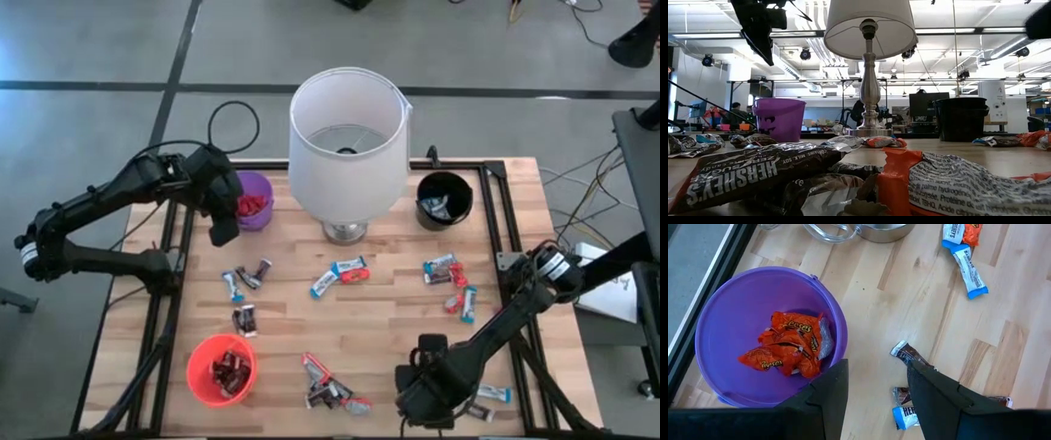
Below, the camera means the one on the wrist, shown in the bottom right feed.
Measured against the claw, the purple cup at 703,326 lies left.
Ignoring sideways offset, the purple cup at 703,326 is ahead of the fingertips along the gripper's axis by 8.9 centimeters.
